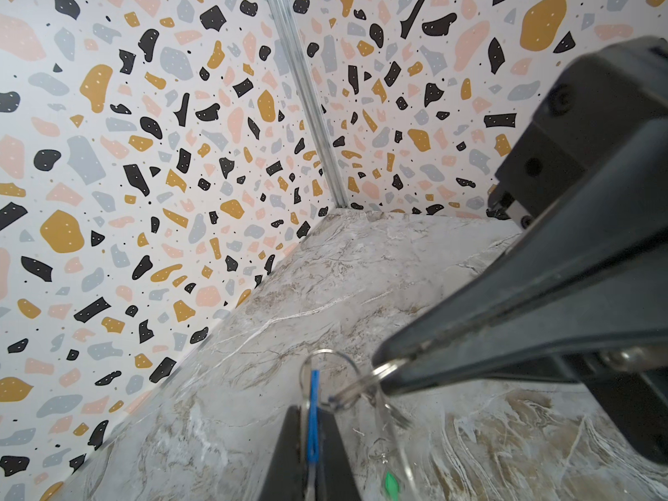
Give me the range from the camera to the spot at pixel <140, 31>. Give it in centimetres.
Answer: roughly 48.6 cm
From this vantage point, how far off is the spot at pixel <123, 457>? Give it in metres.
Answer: roughly 0.445 m
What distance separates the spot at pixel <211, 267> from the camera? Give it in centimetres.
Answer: roughly 64.0 cm
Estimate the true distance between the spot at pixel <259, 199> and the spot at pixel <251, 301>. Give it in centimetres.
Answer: roughly 24.6 cm
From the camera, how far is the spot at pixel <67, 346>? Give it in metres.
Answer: roughly 0.444 m
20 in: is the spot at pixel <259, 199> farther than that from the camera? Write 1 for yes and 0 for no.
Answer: 1
